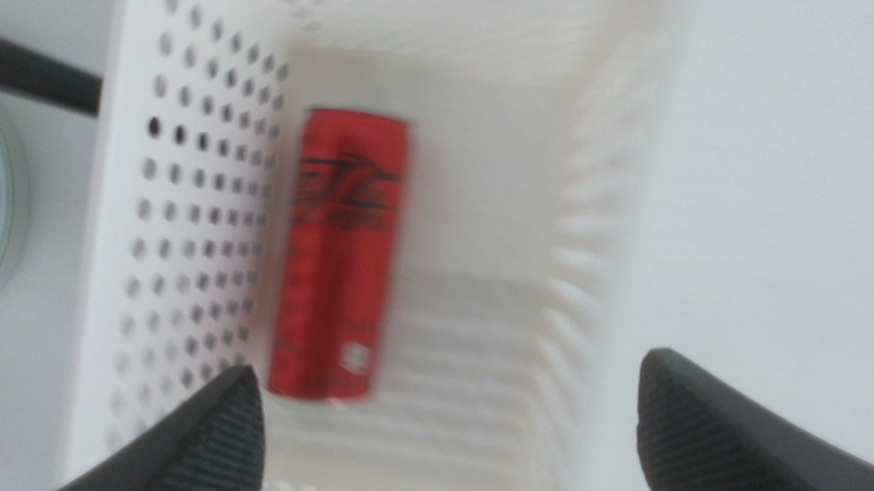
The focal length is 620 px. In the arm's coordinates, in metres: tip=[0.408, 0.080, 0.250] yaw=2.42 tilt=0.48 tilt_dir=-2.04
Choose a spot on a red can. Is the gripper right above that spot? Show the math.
Red can: at (335, 259)
Going straight down, the gripper lands at: (502, 329)
Gap right in the picture ~ -0.068 m
Gap up in the picture ~ 0.037 m
Picture right, in the arm's axes = (cos(yaw), sin(yaw)) = (cos(2.42), sin(2.42)) = (-0.751, 0.661)
Picture up, in the arm's axes = (-sin(yaw), cos(yaw)) = (-0.661, -0.751)
Move = gap right * picture right + gap up * picture up = -0.068 * (-0.751, 0.661) + 0.037 * (-0.661, -0.751) = (0.027, -0.073) m
Target = tip + move = (0.408, 0.080) + (0.027, -0.073) = (0.435, 0.007) m
Length of the move = sqrt(0.027**2 + (-0.073)**2) = 0.078 m
Lined up (within 0.02 m)? 0.078 >= 0.02, so no
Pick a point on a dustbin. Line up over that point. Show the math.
Dustbin: at (150, 205)
Going straight down, the gripper lands at: (502, 329)
Gap right in the picture ~ -0.125 m
Gap up in the picture ~ 0.058 m
Picture right, in the arm's axes = (cos(yaw), sin(yaw)) = (cos(2.42), sin(2.42)) = (-0.751, 0.661)
Picture up, in the arm's axes = (-sin(yaw), cos(yaw)) = (-0.661, -0.751)
Move = gap right * picture right + gap up * picture up = -0.125 * (-0.751, 0.661) + 0.058 * (-0.661, -0.751) = (0.056, -0.126) m
Target = tip + move = (0.408, 0.080) + (0.056, -0.126) = (0.464, -0.046) m
Length of the move = sqrt(0.056**2 + (-0.126)**2) = 0.138 m
Lined up already (within 0.02 m)? 0.138 >= 0.02, so no
